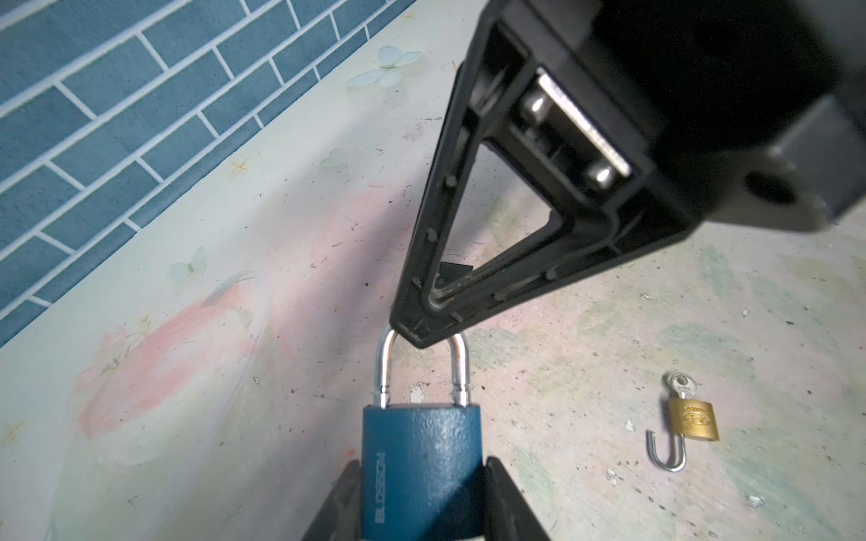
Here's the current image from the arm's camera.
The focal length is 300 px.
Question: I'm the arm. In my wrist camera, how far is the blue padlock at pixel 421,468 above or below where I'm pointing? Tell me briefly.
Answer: A correction of 1.3 cm up.

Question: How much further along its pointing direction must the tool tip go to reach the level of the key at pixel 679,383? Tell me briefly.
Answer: 8.6 cm along the approach axis.

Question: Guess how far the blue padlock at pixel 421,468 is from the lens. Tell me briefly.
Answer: Maybe 8.1 cm.

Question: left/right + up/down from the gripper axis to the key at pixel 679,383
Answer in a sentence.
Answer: It's 16.7 cm right and 4.6 cm down.

